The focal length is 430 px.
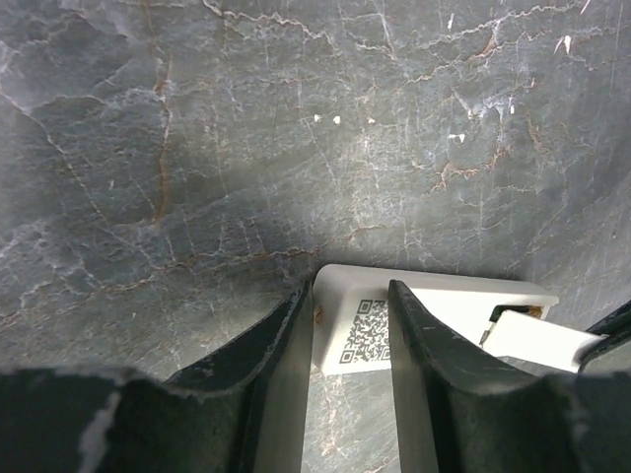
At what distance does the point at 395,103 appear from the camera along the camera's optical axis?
14.7cm

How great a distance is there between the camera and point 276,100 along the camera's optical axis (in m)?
0.126

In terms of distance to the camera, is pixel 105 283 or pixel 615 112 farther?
pixel 615 112

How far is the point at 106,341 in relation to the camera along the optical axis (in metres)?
0.127

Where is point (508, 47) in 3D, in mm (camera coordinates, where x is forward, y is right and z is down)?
(163, 77, -76)

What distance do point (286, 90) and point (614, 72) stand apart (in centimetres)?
18.9

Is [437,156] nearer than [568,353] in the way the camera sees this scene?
Yes

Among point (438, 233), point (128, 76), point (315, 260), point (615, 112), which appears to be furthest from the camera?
point (615, 112)

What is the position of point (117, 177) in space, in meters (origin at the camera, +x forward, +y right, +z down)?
(0.113, -0.050, -0.015)

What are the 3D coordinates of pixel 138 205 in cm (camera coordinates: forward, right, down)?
(11.8, -4.7, -0.8)

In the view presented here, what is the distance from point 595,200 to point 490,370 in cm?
22.7

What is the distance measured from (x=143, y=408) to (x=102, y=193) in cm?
8.7

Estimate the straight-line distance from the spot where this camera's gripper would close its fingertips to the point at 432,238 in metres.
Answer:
0.053

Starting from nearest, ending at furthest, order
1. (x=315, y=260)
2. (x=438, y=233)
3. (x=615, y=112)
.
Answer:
1. (x=315, y=260)
2. (x=438, y=233)
3. (x=615, y=112)

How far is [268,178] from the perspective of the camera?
0.437ft

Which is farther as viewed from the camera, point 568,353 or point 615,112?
point 615,112

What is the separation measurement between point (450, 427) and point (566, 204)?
209 mm

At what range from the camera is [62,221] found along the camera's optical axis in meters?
0.110

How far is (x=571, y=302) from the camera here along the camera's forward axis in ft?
0.904

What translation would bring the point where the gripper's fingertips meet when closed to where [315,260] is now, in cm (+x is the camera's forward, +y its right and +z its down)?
(0.5, -1.2, -1.0)

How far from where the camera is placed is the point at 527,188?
203 millimetres

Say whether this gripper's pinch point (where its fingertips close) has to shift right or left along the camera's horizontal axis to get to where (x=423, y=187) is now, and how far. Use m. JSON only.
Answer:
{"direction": "right", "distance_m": 0.031}

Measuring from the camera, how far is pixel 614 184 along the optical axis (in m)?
0.249

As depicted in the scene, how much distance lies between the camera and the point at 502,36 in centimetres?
16.0

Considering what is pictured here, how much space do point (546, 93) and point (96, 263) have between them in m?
0.191

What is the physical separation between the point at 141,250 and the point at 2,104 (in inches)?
1.77

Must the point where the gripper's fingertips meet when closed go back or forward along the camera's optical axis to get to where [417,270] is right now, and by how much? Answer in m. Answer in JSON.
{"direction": "forward", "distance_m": 0.034}
